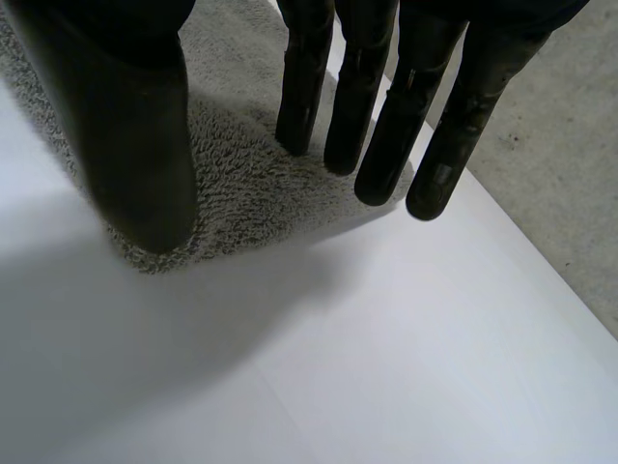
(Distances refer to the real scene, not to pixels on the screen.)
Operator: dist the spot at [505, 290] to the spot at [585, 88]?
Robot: 0.299 m
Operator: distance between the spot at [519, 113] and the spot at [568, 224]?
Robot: roughly 0.172 m
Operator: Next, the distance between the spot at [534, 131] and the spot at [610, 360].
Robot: It comes to 0.312 m.
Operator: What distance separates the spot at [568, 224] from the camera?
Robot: Looks like 0.533 m.
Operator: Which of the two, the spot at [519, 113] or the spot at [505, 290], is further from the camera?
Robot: The spot at [519, 113] is deeper.
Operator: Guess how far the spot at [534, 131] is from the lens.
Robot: Estimated at 0.531 m.
